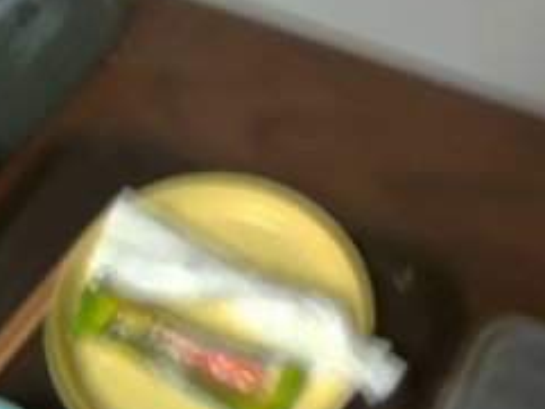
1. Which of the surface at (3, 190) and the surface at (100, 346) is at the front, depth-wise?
the surface at (100, 346)
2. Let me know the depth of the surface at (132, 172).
approx. 50.1 centimeters
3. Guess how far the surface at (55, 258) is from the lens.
approx. 46.3 centimeters
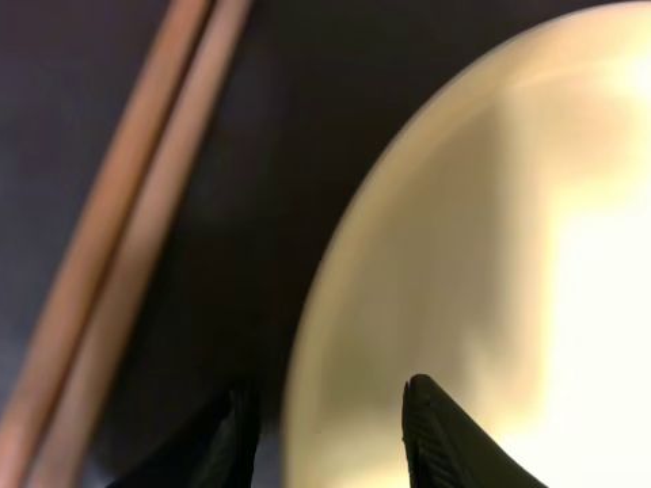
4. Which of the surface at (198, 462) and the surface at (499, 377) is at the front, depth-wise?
the surface at (198, 462)
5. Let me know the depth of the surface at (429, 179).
approx. 10.6 centimeters
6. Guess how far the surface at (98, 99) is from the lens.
approx. 8.5 centimeters
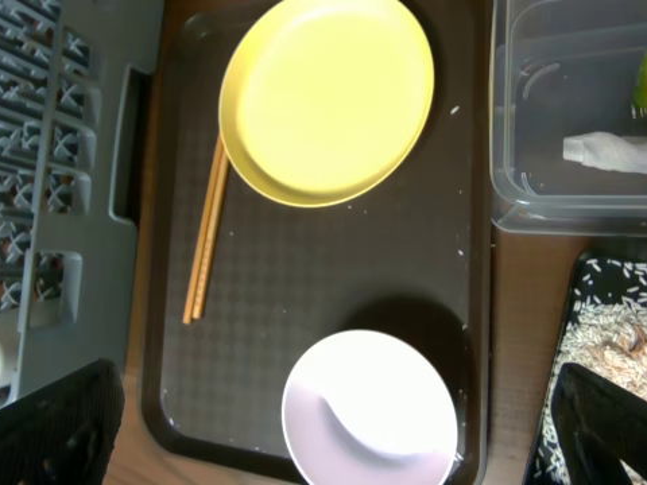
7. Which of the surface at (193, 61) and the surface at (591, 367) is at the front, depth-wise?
the surface at (591, 367)
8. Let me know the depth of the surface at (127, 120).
approx. 42.0 centimeters
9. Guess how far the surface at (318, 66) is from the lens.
approx. 36.9 centimeters
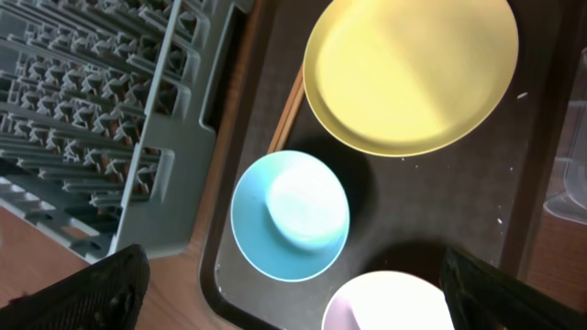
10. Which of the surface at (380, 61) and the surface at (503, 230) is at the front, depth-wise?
the surface at (503, 230)
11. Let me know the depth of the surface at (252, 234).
approx. 30.7 centimeters
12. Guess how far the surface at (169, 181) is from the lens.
approx. 32.7 centimeters
